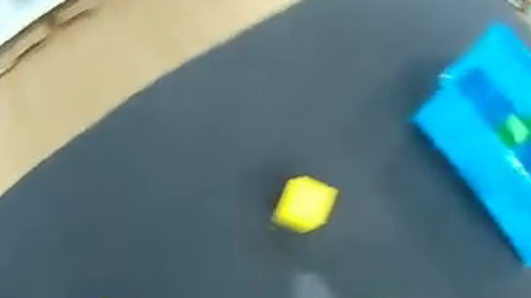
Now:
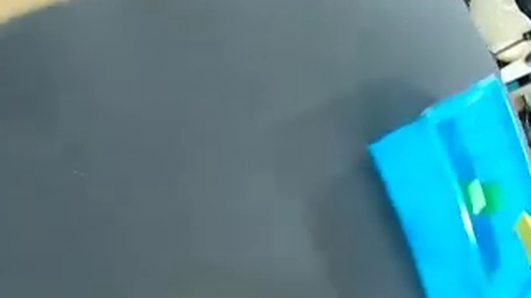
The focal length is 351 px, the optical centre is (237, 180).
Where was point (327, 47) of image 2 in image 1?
[357, 52]
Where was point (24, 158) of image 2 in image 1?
[164, 199]
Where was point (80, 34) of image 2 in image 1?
[175, 103]
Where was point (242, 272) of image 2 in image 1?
[342, 238]
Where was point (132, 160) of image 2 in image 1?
[242, 180]
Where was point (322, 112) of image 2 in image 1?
[369, 104]
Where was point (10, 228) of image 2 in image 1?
[166, 250]
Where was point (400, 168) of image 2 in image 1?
[441, 127]
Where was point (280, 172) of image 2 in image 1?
[350, 158]
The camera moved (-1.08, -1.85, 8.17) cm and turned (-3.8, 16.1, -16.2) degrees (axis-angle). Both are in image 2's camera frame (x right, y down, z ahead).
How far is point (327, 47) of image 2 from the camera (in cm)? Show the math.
In image 1: (357, 52)
Lens distortion: too large to triangulate
Depth ≈ 28.9 cm
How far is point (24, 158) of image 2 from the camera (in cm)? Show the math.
In image 1: (164, 199)
Lens distortion: too large to triangulate
Depth ≈ 18.6 cm
